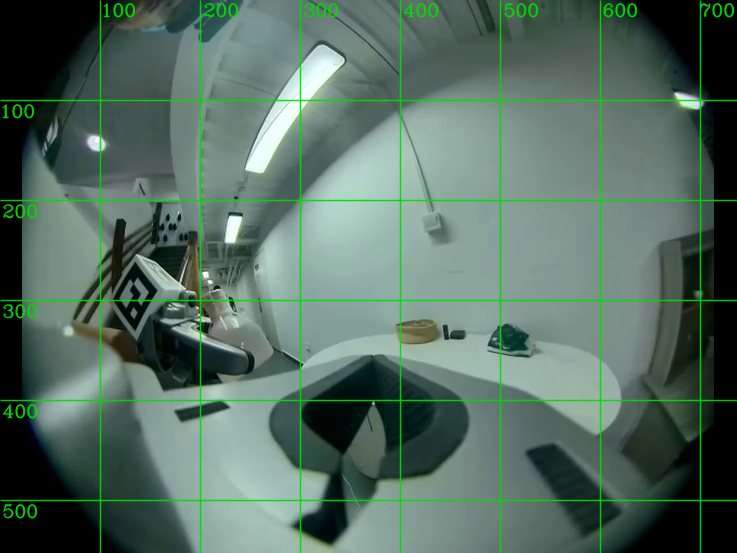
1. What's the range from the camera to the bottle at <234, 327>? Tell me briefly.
The depth of the bottle at <234, 327> is 0.15 meters.
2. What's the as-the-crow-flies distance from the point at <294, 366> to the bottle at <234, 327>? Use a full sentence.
The direct distance between the point at <294, 366> and the bottle at <234, 327> works out to 2.63 meters.
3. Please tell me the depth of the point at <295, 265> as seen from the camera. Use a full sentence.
The point at <295, 265> appears at a camera distance of 1.86 meters.
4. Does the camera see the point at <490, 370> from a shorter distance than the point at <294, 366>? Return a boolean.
True
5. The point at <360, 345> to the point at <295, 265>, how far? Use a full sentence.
The point at <360, 345> and the point at <295, 265> are 1.37 meters apart.
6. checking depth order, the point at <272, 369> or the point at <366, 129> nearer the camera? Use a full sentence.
Of the point at <272, 369> and the point at <366, 129>, the camera is closer to the point at <366, 129>.
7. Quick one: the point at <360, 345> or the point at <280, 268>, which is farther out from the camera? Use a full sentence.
Checking the point at <280, 268> against the point at <360, 345>, the farther from the camera turns out to be the point at <280, 268>.
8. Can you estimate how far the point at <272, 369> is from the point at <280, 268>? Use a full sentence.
In the real scene, the point at <280, 268> and the point at <272, 369> are separated by 1.55 meters, point to point.
